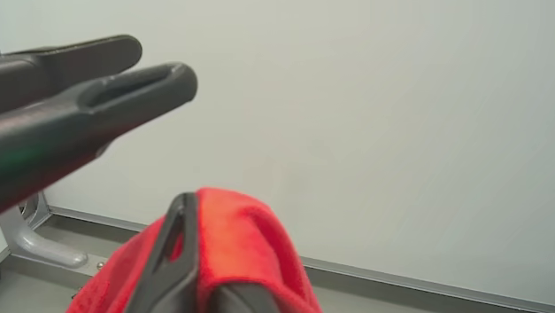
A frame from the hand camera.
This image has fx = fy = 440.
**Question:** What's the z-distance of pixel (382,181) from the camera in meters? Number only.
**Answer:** 0.640

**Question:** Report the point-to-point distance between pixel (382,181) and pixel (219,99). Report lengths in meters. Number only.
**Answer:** 0.254

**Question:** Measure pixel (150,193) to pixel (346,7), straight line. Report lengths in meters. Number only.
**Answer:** 0.429

